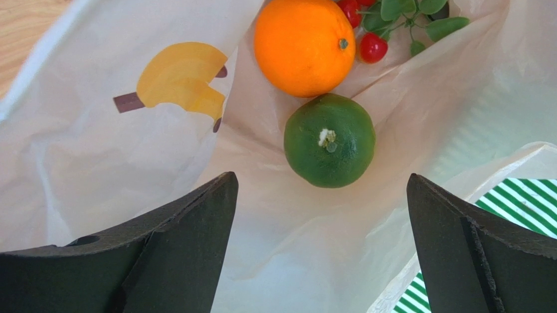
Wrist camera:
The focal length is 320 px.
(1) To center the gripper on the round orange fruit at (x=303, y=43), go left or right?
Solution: Should be left.
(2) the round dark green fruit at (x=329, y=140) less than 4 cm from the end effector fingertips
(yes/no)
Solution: No.
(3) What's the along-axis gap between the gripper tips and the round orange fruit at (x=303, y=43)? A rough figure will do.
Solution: 11 cm from the fingertips.
